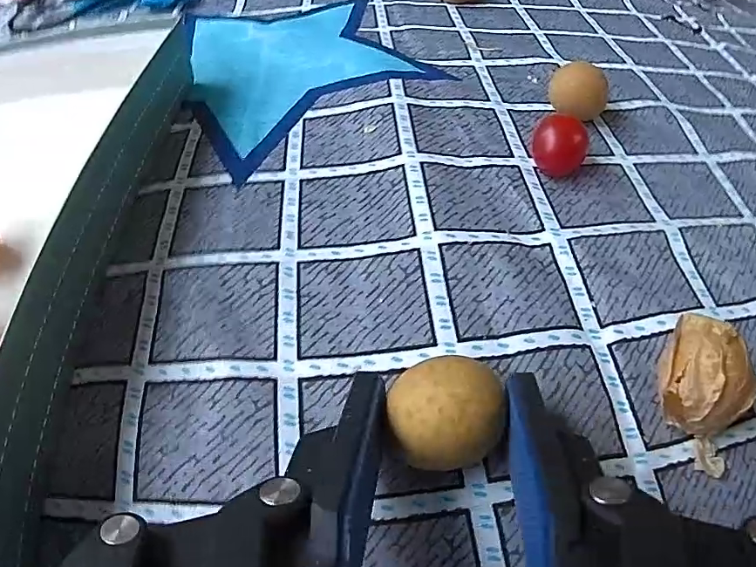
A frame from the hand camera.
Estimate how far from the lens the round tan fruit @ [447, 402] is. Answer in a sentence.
I'd say 4.1 in.

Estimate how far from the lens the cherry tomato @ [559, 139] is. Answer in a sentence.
I'd say 7.2 in.

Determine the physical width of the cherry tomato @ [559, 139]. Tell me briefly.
Roughly 0.8 in.

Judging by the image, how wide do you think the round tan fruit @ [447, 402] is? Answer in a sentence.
I'd say 1.0 in.

